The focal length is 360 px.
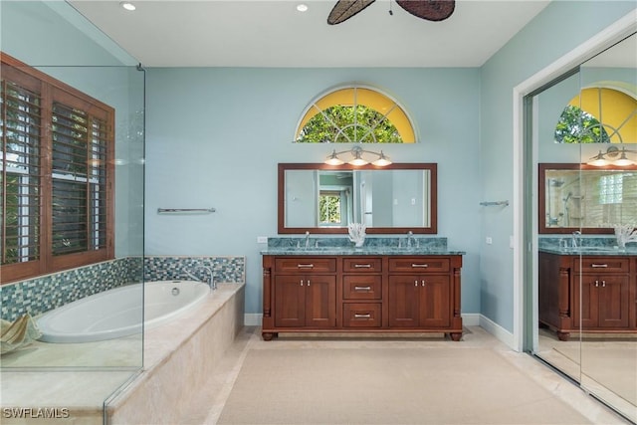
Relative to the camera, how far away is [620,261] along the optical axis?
7.50 feet

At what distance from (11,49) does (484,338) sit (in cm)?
411

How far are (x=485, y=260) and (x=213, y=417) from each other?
3.14m

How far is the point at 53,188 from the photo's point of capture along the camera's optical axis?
149 centimetres

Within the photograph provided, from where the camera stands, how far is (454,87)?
409 cm

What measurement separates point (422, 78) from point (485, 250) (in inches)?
81.8

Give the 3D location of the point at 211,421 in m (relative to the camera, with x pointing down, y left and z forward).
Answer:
(1.26, 0.65, 2.15)

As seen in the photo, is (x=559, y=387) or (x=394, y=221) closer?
(x=559, y=387)

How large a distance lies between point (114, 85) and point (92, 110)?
24 centimetres

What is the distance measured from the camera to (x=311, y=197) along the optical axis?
408 cm

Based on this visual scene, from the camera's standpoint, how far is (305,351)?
326 cm

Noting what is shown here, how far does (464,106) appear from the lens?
4.09m

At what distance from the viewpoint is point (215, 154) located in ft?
13.3

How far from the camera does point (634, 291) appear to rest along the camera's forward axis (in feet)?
7.24

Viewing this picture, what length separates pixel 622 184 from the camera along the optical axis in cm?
228

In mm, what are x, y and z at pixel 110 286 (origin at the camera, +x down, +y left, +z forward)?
(368, 1038, 1776)

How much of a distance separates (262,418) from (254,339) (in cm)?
144

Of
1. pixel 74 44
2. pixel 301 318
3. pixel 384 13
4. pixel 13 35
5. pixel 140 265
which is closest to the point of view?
pixel 13 35

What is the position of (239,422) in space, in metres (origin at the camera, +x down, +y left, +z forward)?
(1.26, 0.48, 2.14)

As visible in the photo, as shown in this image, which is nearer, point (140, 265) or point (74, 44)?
point (74, 44)

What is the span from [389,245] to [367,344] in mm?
1154

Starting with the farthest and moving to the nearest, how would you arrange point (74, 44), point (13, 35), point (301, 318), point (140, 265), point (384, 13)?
point (301, 318)
point (384, 13)
point (140, 265)
point (74, 44)
point (13, 35)
